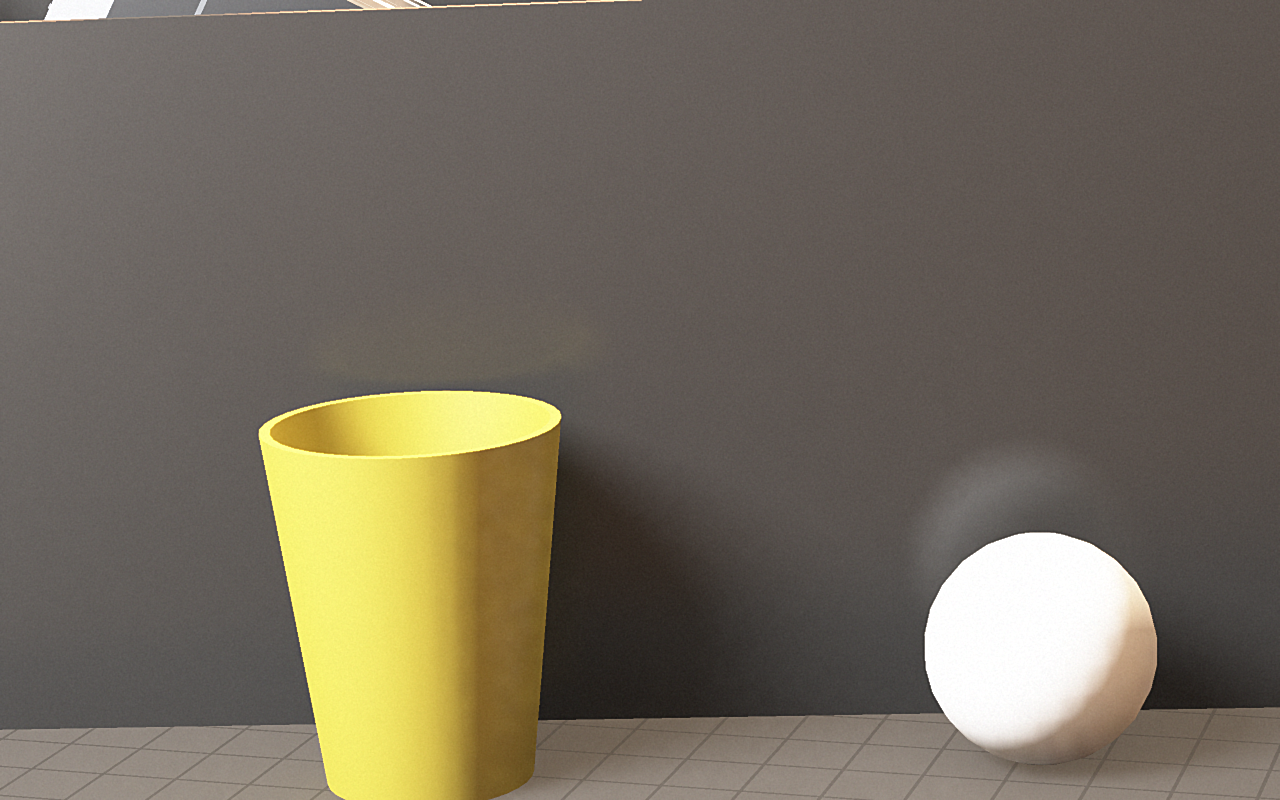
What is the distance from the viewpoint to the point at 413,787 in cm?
92.6

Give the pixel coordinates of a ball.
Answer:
[1041, 649]

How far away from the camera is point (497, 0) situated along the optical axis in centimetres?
135.4

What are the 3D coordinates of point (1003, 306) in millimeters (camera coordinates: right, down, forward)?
(108, -28, 965)

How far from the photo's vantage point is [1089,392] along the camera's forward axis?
3.179 feet

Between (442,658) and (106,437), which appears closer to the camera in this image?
(442,658)

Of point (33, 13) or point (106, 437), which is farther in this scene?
point (33, 13)

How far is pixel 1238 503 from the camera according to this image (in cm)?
97.3

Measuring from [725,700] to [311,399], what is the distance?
15.6cm

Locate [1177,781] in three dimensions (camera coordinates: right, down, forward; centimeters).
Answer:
(15.2, 10.8, 92.4)

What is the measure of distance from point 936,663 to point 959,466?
0.07 metres

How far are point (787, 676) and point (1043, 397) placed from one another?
0.12 meters

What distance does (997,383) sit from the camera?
0.97m

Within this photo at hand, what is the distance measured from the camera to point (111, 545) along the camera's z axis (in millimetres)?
1002

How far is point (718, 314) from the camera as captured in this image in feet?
3.19

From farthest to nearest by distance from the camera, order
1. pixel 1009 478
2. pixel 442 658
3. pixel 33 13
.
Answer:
pixel 33 13 > pixel 1009 478 > pixel 442 658

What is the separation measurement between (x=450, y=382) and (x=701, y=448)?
78 mm

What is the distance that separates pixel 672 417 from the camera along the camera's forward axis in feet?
3.22
